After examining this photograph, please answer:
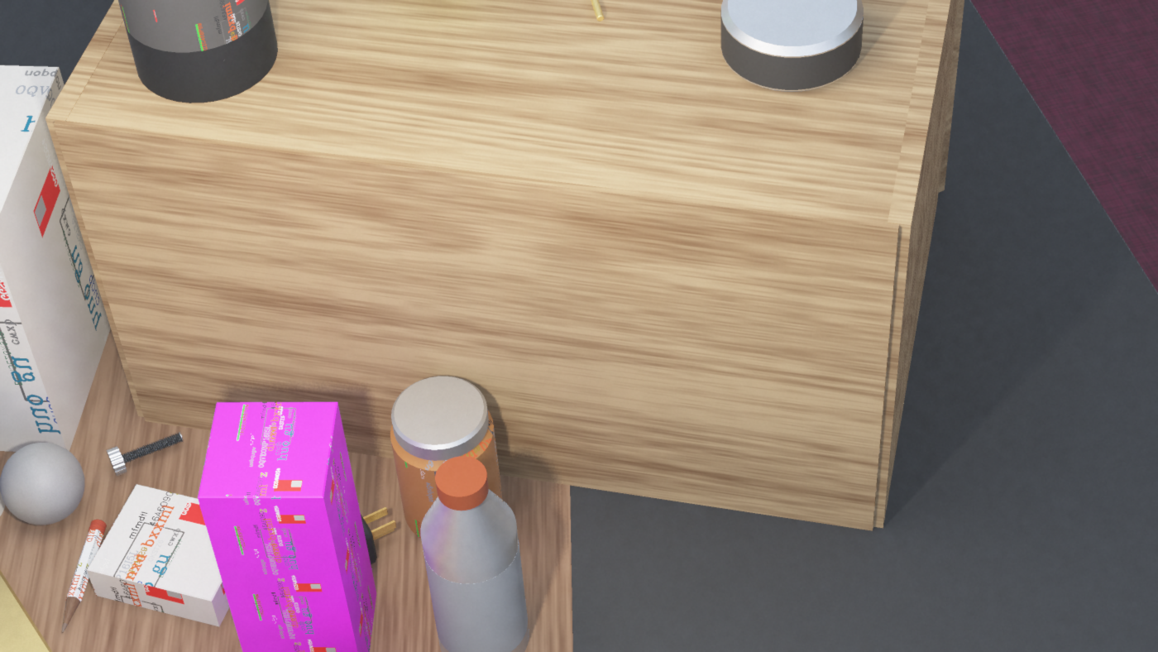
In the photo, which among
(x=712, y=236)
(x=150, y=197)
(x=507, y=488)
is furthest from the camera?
(x=507, y=488)

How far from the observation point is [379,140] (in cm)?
126.0

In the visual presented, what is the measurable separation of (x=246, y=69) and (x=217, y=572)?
322 millimetres

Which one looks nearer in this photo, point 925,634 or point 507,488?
point 925,634

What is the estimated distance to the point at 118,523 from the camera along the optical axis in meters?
1.391

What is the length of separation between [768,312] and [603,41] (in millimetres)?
199

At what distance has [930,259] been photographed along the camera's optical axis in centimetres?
155.8

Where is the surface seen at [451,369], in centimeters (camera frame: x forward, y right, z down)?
(137.0, -8.2, 2.8)

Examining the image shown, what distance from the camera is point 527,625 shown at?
1338 millimetres

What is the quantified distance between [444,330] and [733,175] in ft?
0.749

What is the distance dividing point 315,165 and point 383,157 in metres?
0.042

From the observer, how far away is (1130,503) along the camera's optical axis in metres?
1.399

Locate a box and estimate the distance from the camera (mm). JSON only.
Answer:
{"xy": [160, 558], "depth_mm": 1370}

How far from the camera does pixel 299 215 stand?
129.5 cm

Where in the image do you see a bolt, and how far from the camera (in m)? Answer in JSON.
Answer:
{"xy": [131, 455], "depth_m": 1.453}

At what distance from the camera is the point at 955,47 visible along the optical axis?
1497mm

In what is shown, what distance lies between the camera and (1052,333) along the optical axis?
1.503 m

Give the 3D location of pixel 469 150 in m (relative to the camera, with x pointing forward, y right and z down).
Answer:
(1.250, -0.064, -0.103)

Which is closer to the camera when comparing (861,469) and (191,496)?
(861,469)
